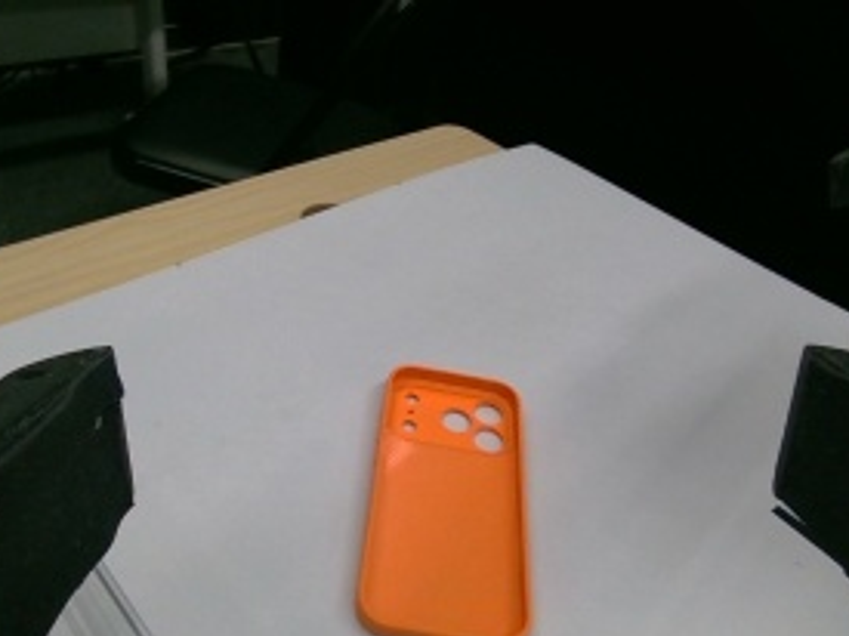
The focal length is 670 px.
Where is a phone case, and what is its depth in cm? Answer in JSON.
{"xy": [446, 507], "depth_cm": 32.8}
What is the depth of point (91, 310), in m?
0.384
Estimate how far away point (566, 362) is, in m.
0.425
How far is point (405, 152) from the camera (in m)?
0.648
